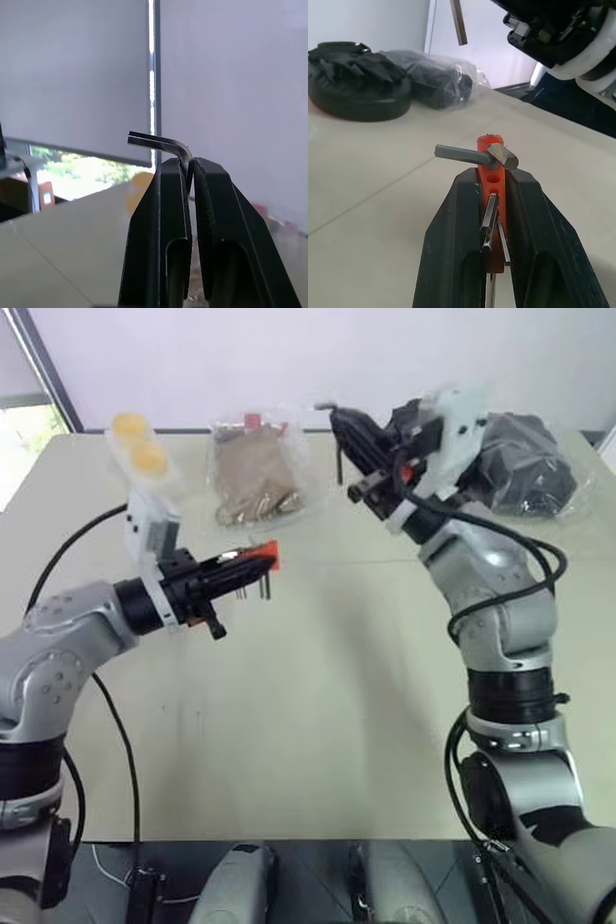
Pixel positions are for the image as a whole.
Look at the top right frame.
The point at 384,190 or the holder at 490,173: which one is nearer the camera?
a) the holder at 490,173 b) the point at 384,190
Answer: a)
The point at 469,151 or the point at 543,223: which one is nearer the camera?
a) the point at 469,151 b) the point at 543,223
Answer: b)
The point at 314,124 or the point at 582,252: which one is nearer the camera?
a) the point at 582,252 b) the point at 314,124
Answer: a)
